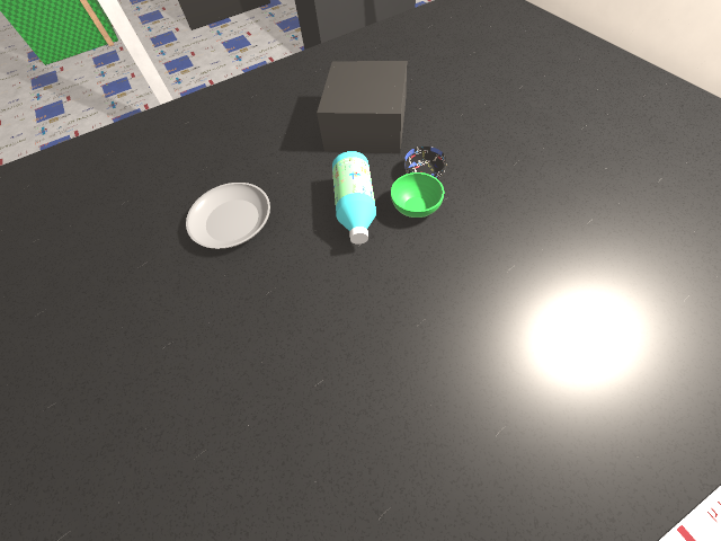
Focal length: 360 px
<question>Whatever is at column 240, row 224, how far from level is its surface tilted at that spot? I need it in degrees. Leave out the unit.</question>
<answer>0</answer>
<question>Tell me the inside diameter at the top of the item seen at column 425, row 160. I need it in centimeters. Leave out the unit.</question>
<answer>7.6</answer>
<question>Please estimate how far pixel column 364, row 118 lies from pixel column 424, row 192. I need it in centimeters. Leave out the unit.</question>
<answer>17.7</answer>
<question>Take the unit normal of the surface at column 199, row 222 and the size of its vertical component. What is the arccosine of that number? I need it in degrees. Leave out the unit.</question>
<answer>30</answer>
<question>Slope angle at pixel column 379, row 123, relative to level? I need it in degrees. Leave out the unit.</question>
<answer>90</answer>
